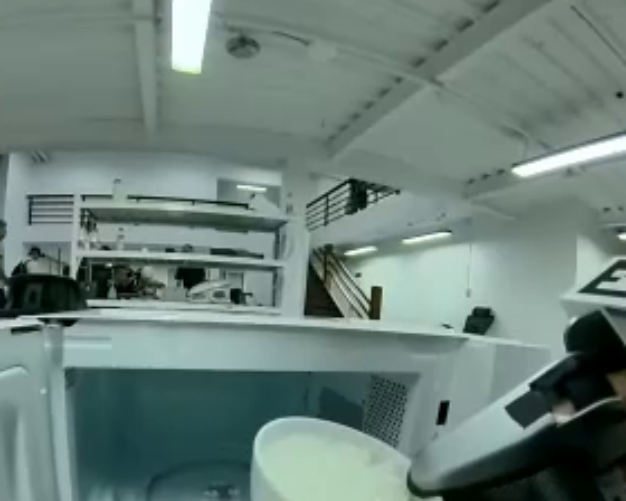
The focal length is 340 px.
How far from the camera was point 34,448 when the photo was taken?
12.9 centimetres

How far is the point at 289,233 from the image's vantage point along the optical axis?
3675 mm

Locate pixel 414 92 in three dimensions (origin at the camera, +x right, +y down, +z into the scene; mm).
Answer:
(831, -1271, 2837)

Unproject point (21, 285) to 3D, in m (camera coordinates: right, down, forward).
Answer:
(-1.006, 0.056, 0.918)

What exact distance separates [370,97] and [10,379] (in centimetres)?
349.6

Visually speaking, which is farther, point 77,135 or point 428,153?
point 428,153

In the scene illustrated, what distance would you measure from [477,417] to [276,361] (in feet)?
0.445

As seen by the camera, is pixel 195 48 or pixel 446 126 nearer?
pixel 195 48

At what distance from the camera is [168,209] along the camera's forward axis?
2.802 meters

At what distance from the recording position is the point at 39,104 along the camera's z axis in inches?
103.04

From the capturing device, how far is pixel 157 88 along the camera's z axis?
2829 mm

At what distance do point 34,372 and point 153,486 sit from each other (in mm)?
257

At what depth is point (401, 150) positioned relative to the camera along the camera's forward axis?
420.6 cm

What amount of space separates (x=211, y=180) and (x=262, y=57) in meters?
3.449

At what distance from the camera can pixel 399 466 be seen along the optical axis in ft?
0.542

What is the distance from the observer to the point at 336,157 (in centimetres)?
401.3

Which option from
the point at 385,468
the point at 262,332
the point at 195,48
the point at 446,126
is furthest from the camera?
the point at 446,126

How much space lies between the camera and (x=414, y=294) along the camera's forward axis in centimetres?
636.0

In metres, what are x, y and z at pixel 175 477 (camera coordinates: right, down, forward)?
(-0.160, 0.273, 0.324)

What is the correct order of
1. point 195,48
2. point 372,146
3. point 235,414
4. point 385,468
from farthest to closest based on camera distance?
point 372,146 → point 195,48 → point 235,414 → point 385,468

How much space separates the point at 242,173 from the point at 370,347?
5728mm

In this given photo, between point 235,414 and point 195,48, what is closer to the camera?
point 235,414

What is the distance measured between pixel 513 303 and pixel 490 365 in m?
5.760
